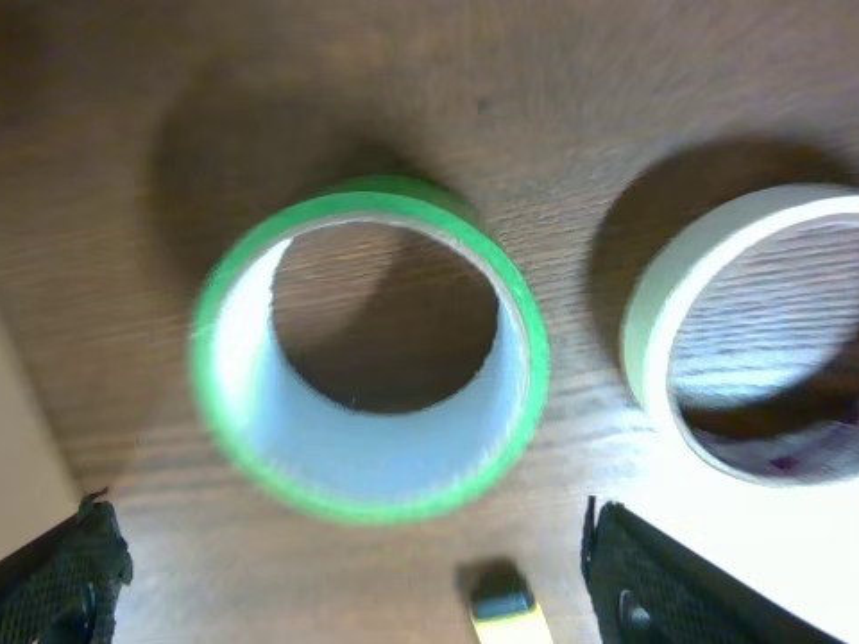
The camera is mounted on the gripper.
### How far are the pincers' tips from the green tape roll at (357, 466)?
The green tape roll is 8.3cm away.

### Could you tell me how far to the left or right the yellow highlighter is from the fingers?
I'd say 5.6cm right.

### Along the approach direction, how far is the yellow highlighter past the fingertips?
8.9cm more.

